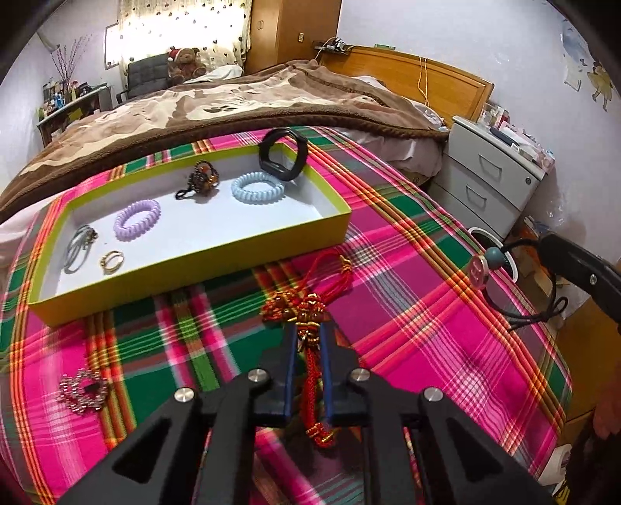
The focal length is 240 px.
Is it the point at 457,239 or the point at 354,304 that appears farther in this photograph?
the point at 457,239

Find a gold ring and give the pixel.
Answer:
[111, 261]

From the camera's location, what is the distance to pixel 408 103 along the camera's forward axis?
31.89 inches

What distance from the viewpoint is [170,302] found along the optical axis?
14.4 cm

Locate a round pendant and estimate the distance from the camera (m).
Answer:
(480,270), 0.106 m

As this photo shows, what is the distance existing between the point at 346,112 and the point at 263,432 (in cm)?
66.6

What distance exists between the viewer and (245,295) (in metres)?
0.156

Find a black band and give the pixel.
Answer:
[282,154]

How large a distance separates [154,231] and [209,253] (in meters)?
0.092

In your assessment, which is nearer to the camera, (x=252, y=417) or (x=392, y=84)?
(x=252, y=417)

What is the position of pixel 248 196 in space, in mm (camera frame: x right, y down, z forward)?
(-56, -67, 215)

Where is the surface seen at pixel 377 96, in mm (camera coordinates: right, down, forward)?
(310, -758, 827)

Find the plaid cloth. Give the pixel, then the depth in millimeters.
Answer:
(427, 311), 163 millimeters

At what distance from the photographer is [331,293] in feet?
0.529

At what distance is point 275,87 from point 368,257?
1.332 meters

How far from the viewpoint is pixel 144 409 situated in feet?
0.314

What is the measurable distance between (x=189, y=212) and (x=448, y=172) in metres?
0.920

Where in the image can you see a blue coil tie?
(257, 187)

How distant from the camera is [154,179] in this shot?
21.0 centimetres

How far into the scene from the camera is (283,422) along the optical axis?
0.216 ft

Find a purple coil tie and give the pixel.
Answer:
(137,220)

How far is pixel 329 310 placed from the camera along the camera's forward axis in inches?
6.09

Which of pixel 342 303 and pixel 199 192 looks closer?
pixel 342 303
